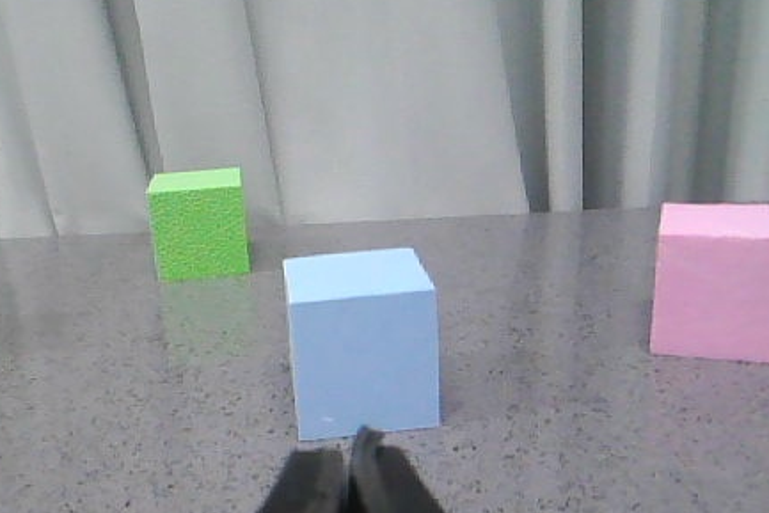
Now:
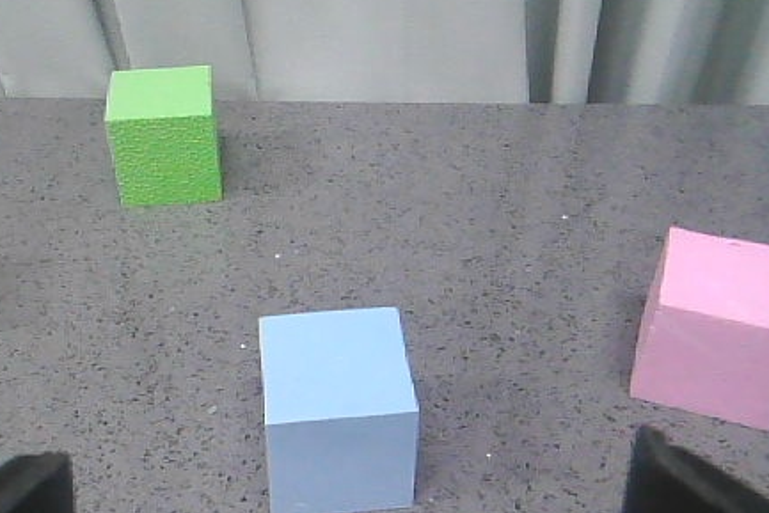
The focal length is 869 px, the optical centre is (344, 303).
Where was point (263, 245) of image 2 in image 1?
hidden
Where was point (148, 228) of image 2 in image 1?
[181, 291]
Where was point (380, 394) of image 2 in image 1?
[399, 286]
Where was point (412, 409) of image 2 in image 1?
[430, 290]
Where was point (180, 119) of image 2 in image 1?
[212, 191]
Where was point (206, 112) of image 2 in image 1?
[236, 186]
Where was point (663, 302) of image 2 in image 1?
[663, 235]
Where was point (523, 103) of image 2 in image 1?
[524, 213]
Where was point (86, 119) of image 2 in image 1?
[128, 243]
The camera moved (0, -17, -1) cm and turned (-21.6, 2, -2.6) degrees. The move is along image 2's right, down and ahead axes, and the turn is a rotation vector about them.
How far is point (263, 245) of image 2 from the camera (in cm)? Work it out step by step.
Match in image 1: hidden, so can't triangulate
Depth ≈ 50.4 cm
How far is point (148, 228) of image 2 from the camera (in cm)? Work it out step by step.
Match in image 1: (181, 291)
Lens distortion: small
Without the rotation = (181, 291) rotated by (21.6, -2, 2.6) degrees = (143, -66)
Parallax in y = -66 - 228 = -294 px
Pixels from centre = -66 - 303 = -369 px
Depth = (focal length · move down - pixels from centre · move ahead) / parallax = (869 · (-17) - (-369) · (-1)) / (-294) = (-14773 - 369) / (-294) = -15142 / (-294) = 51.5 cm
